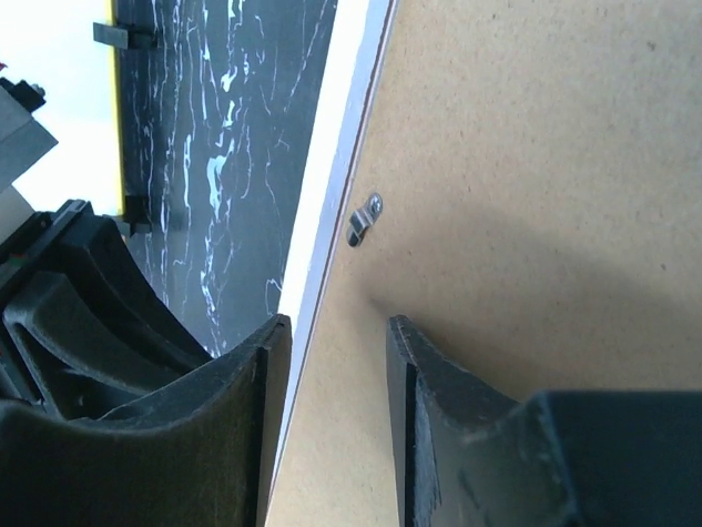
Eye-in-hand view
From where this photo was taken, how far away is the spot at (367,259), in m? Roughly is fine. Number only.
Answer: 0.17
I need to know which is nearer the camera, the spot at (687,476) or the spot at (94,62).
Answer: spot at (687,476)
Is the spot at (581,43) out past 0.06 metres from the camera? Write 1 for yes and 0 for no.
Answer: 1
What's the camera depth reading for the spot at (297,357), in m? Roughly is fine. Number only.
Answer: 0.21
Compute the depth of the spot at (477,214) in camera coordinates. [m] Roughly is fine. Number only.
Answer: 0.13
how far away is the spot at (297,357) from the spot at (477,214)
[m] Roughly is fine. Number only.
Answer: 0.11
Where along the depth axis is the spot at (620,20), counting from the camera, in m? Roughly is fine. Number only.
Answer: 0.09
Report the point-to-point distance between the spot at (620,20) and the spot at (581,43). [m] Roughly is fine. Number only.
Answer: 0.01
